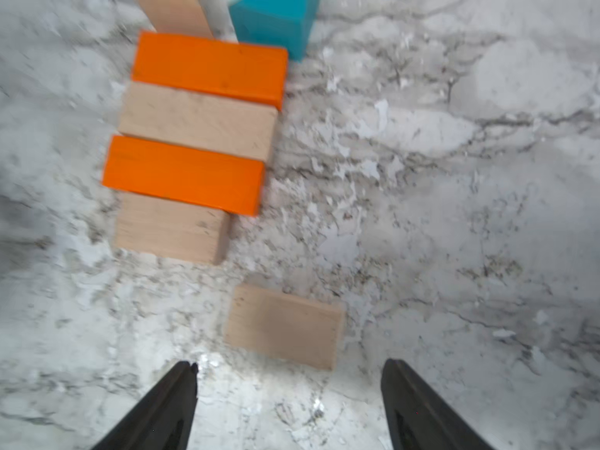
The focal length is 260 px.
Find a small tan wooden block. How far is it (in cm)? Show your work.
Position in the image: (283, 325)
Edge pixels: (228, 312), (340, 340)
Apparent size = sqrt((340 - 228)^2 + (340 - 312)^2) = 115 px
Physical size ≈ 5.9 cm
Distance from the camera = focal length * physical size / apparent size = 260 * 5.9 / 115 = 13.3 cm
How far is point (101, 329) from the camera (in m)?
0.151
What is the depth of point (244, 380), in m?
0.146
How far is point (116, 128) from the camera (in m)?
0.164
